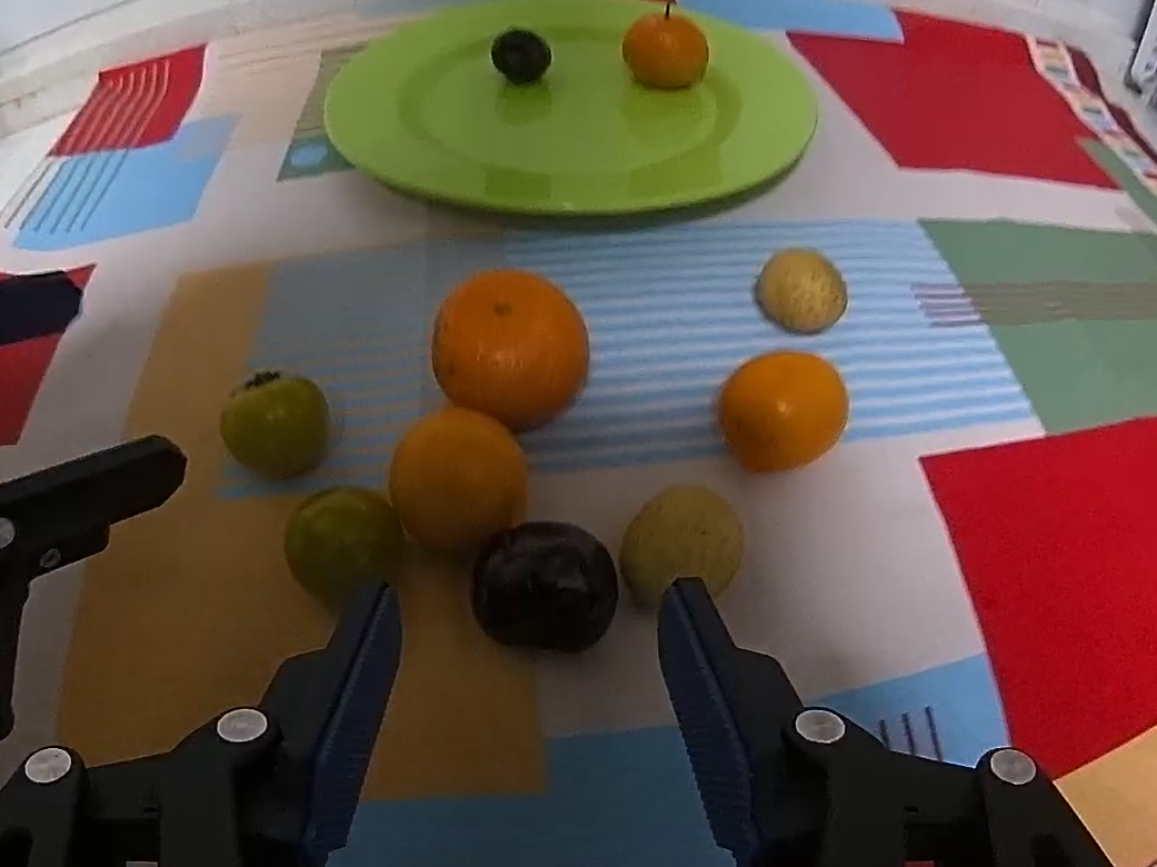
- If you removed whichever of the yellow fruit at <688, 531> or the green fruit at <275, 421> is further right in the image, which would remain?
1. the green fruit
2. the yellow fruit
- 1
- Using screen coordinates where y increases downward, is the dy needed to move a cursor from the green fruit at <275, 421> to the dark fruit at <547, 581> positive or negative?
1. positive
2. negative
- 1
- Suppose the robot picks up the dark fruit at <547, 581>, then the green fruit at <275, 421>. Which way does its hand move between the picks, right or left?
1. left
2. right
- 1
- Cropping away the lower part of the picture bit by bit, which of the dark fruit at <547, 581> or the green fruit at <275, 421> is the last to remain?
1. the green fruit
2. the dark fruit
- 1
